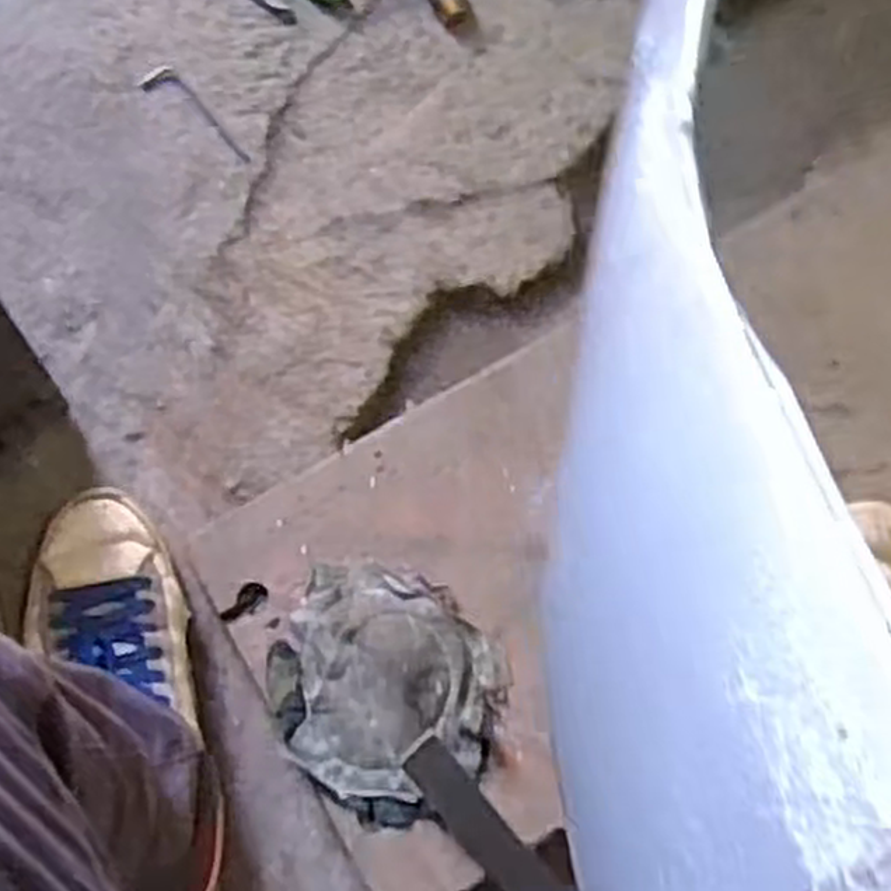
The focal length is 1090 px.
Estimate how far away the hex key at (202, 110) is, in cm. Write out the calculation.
Endpoints: (139, 79), (253, 159)
True size ≈ 11.4 cm
Size in the image = sqrt((253 - 139)^2 + (159 - 79)^2) = 139 px
Depth = focal length * true size / size in the image = 1090 * 11.4 / 139 = 89.4 cm
